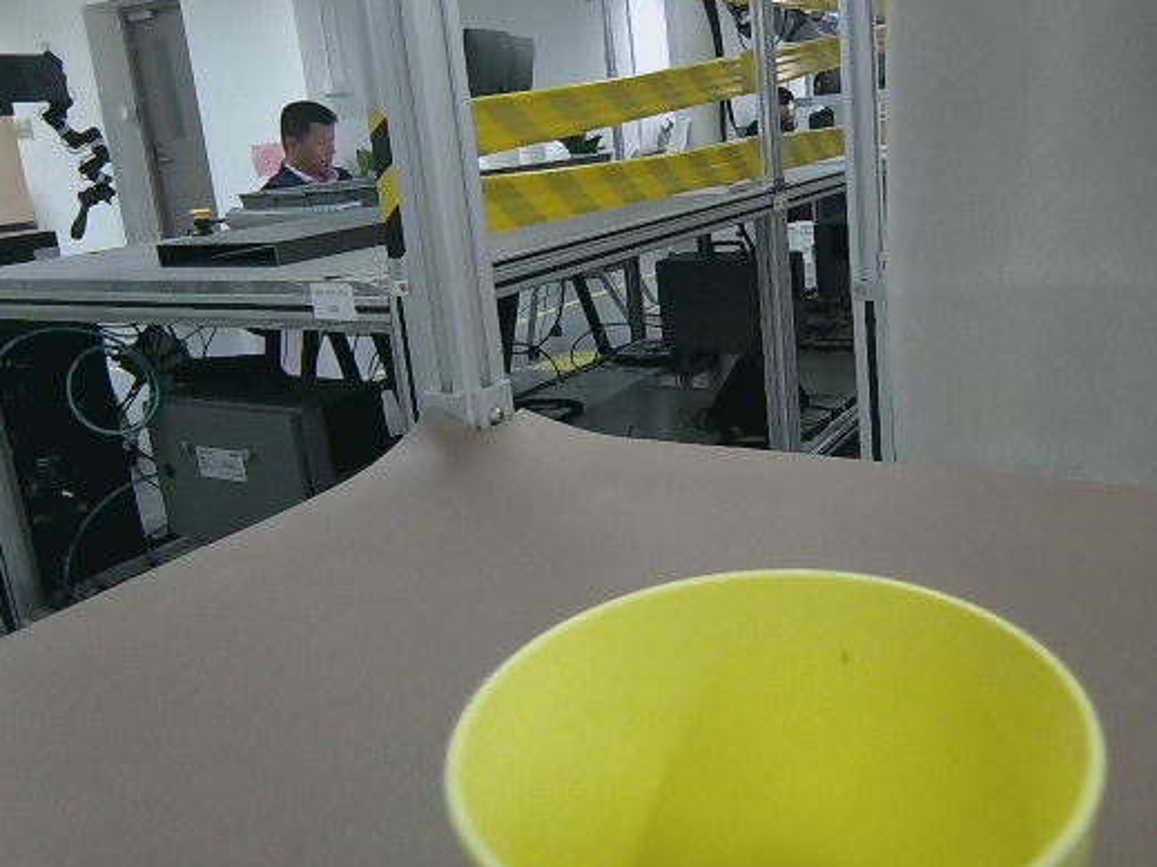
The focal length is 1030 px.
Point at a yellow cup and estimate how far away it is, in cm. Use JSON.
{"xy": [747, 721], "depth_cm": 15.4}
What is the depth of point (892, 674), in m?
0.15
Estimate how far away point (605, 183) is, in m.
1.81
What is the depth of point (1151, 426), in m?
0.93
